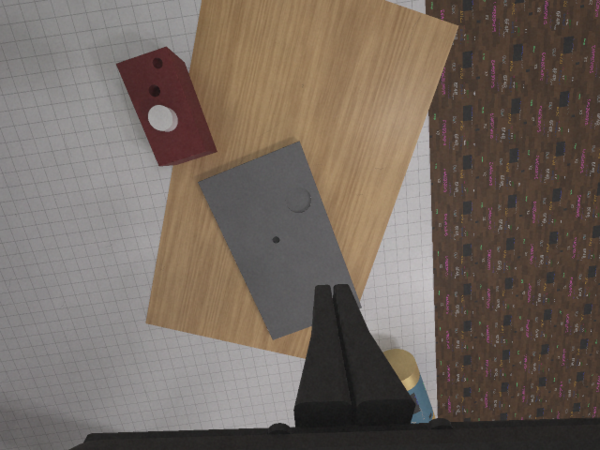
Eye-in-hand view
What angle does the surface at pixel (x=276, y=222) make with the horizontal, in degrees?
0 degrees.

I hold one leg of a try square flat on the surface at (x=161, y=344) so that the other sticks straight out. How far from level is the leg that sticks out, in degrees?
90 degrees.

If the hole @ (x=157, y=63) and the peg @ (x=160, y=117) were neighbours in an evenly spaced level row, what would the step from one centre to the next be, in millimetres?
43 millimeters.

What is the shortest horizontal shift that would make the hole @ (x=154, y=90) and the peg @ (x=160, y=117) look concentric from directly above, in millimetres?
24 millimeters.

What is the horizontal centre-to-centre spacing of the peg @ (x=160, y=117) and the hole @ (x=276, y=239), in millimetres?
147 millimeters.

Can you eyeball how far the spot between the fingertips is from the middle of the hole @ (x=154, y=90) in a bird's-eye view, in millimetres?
169 millimeters.

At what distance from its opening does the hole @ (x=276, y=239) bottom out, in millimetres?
6 millimeters.

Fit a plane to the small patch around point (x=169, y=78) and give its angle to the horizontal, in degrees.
0 degrees.

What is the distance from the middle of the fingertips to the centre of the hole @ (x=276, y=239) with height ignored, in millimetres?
45 millimeters.

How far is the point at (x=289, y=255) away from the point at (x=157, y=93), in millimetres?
195 millimeters.

